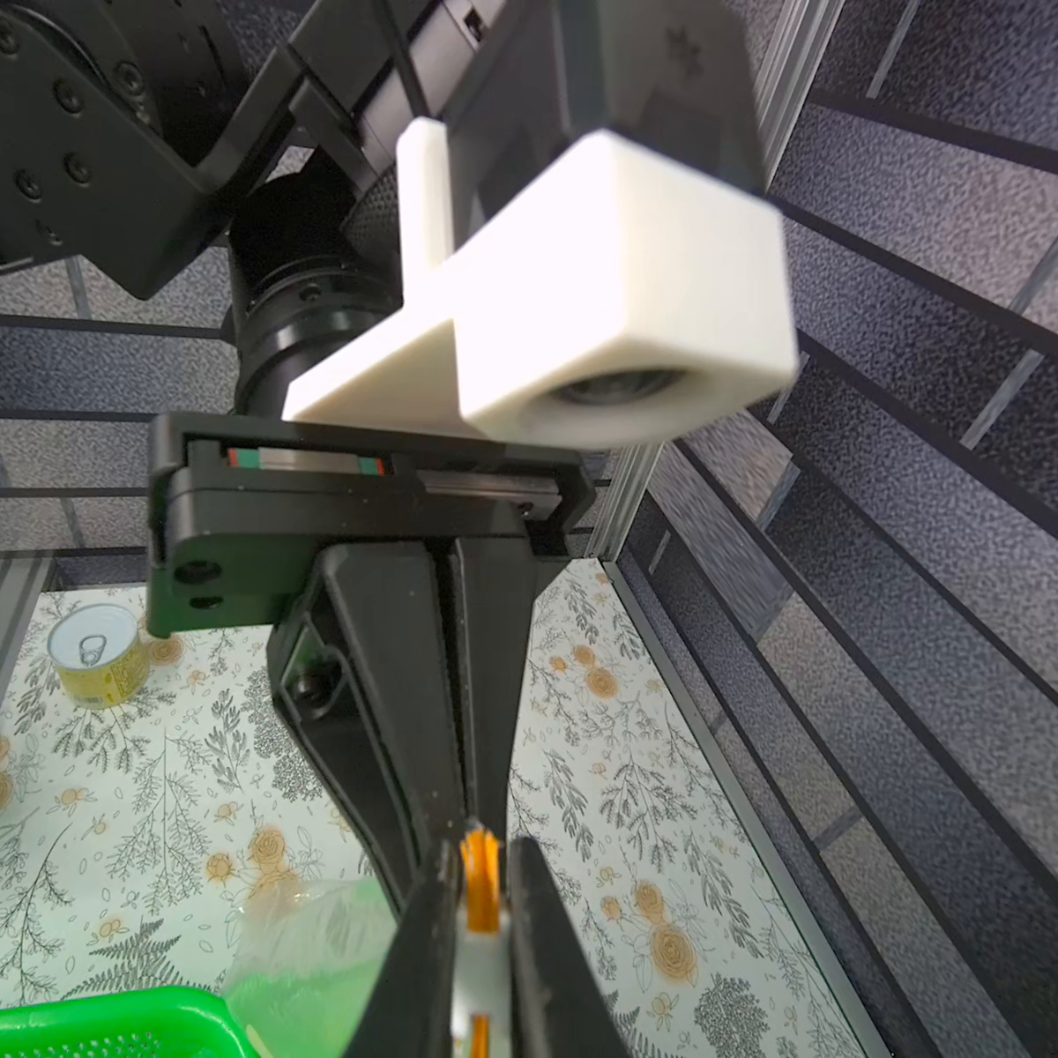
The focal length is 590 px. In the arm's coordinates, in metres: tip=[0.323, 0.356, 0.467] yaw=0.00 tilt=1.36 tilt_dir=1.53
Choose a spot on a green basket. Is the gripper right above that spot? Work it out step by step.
Green basket: at (162, 1023)
Where the gripper would land: (477, 871)
Gap right in the picture ≈ -0.116 m
Gap up in the picture ≈ 0.061 m (as if seen from straight overhead; perspective puts the point's pixel below the landing spot)
Picture right, in the arm's axes = (cos(yaw), sin(yaw)) = (cos(0.00), sin(0.00)) = (1.000, 0.000)
Picture up, in the arm's axes = (-sin(yaw), cos(yaw)) = (0.000, 1.000)
Move = gap right · picture right + gap up · picture up = -0.116 · (1.000, 0.000) + 0.061 · (0.000, 1.000) = (-0.116, 0.061) m
New position = tip + move = (0.323, 0.356) + (-0.116, 0.061) = (0.207, 0.417) m
Length of the move = √((-0.116)² + 0.061²) = 0.131 m
Lined up (within 0.02 m)? 0.131 ≥ 0.02, so no
